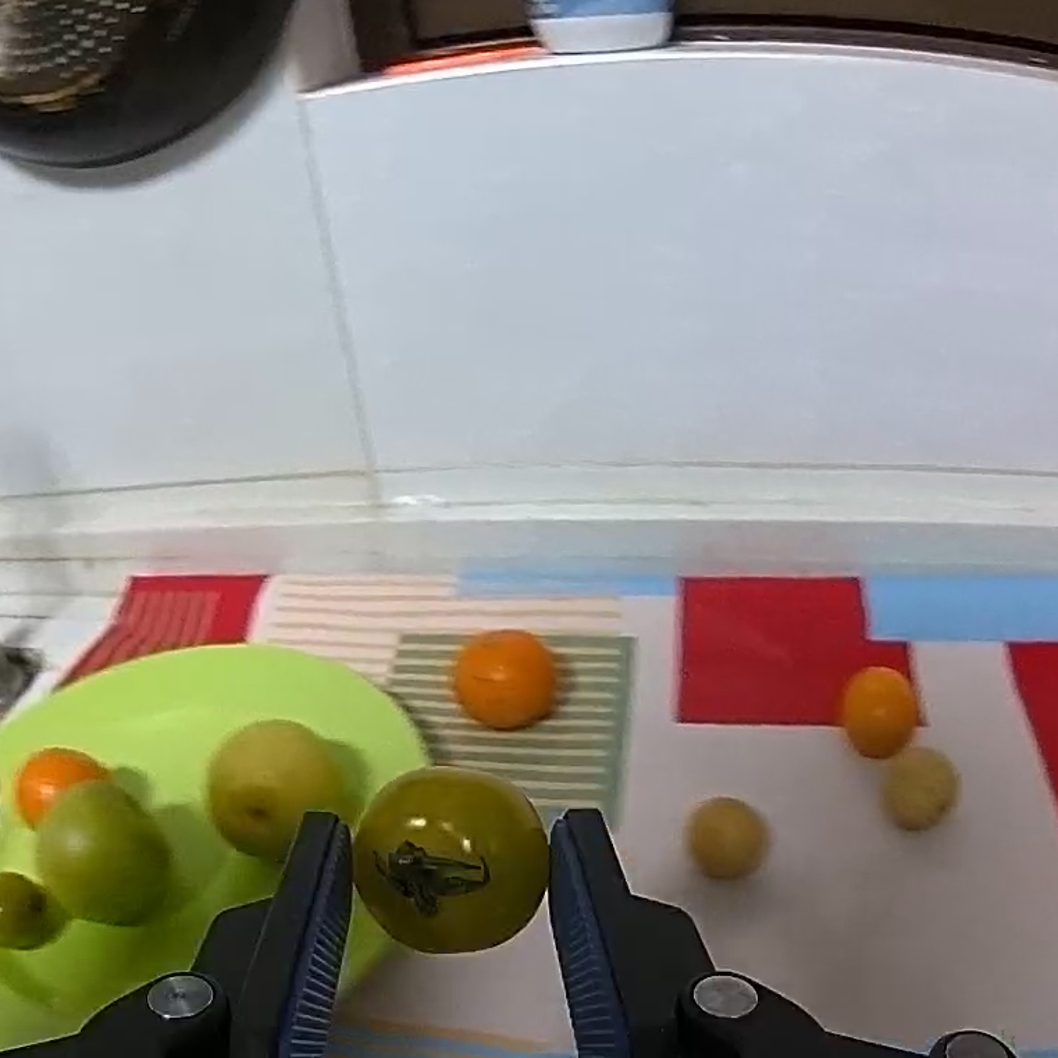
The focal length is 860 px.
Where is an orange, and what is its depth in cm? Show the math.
Pixel: (502, 673)
Edges: (451, 680), (558, 680)
Size in the image = 558 - 451 = 107 px
Real size ~ 4.2 cm
Depth = focal length * real size / size in the image = 860 * 4.2 / 107 = 33.8 cm
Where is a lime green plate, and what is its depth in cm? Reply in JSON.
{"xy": [155, 716], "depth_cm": 36.2}
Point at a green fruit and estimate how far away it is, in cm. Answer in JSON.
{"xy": [100, 854], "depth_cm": 25.8}
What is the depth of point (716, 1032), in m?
0.07
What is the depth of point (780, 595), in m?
0.36
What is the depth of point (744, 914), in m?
0.25
